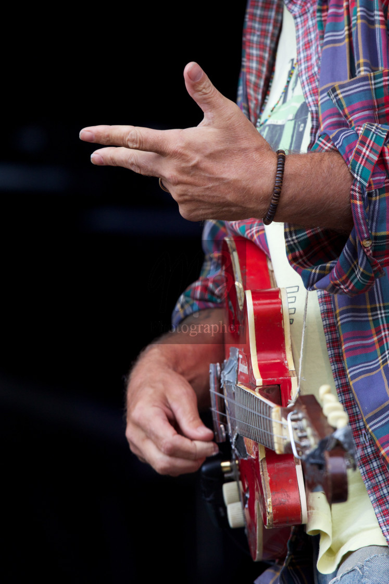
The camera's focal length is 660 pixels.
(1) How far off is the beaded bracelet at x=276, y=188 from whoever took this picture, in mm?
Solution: ~608 millimeters
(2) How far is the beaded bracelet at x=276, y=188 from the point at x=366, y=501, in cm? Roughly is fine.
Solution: ~33 centimeters
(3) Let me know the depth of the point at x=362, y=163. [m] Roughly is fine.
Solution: ~0.61 meters
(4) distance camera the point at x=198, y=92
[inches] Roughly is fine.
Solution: ~23 inches
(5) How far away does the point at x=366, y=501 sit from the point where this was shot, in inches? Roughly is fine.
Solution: ~27 inches
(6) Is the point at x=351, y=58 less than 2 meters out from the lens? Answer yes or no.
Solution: yes
